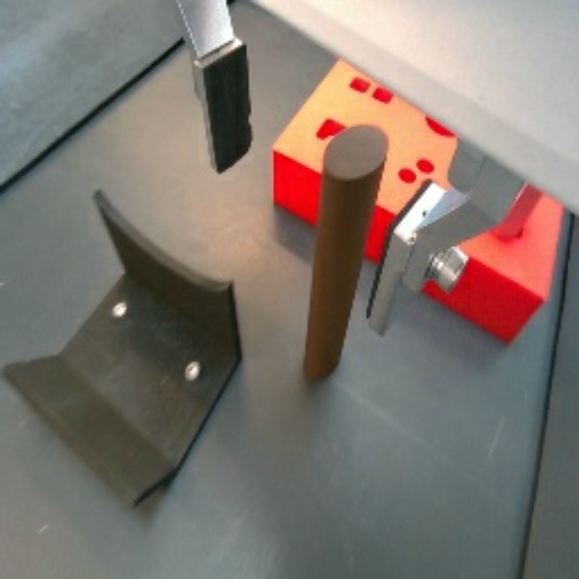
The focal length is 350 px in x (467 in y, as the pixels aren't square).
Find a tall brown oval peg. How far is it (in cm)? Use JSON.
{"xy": [353, 161], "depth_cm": 15.2}
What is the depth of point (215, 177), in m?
0.367
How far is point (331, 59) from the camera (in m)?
0.468
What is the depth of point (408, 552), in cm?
21.9
